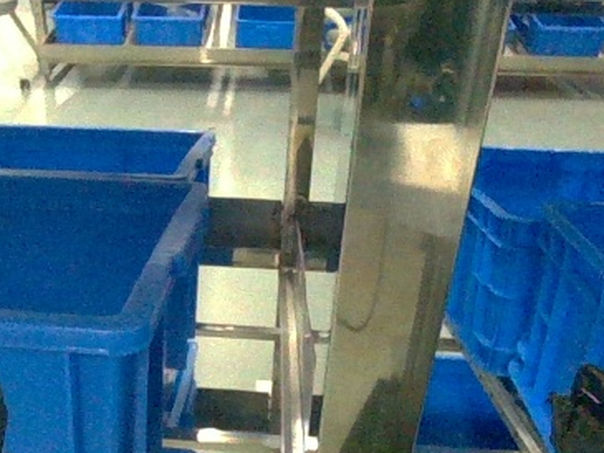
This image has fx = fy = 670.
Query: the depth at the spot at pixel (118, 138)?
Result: about 100.1 cm
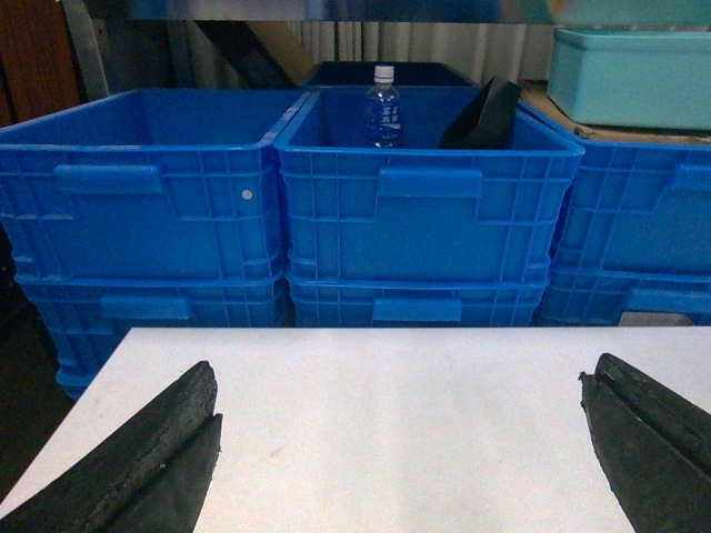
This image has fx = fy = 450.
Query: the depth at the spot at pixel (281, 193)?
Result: about 51.3 cm
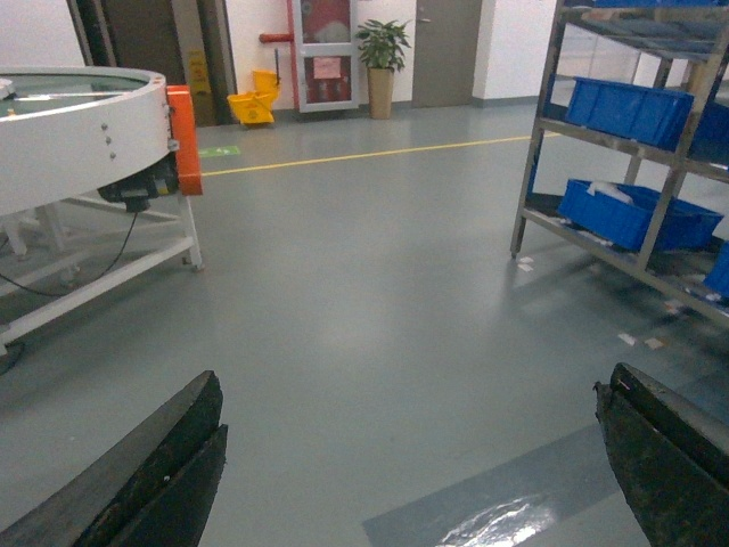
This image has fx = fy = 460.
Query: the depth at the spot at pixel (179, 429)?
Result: about 8.2 cm
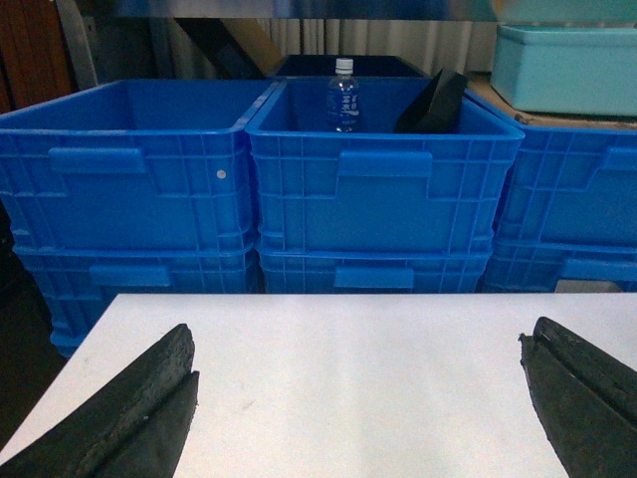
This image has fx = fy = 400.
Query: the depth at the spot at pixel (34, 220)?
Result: about 49.8 cm
